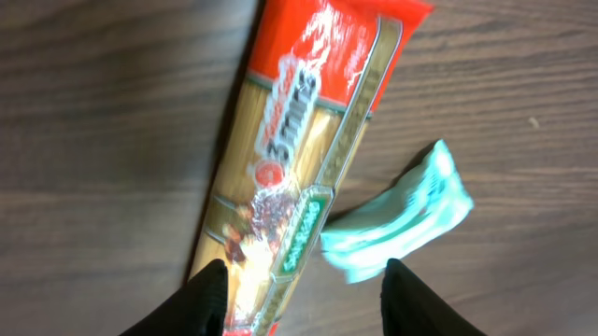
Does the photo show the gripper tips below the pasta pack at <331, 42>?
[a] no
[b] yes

[b] yes

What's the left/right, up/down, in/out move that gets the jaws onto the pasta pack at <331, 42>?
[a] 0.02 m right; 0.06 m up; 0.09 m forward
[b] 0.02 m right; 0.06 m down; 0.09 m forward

[a] 0.02 m right; 0.06 m up; 0.09 m forward

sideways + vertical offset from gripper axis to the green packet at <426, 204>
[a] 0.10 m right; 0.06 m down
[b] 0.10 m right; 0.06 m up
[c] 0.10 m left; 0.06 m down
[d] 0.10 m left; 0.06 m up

[a] 0.10 m right; 0.06 m down

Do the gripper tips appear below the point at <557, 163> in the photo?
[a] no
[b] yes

[b] yes

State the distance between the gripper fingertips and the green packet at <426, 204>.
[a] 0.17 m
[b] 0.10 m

[a] 0.17 m

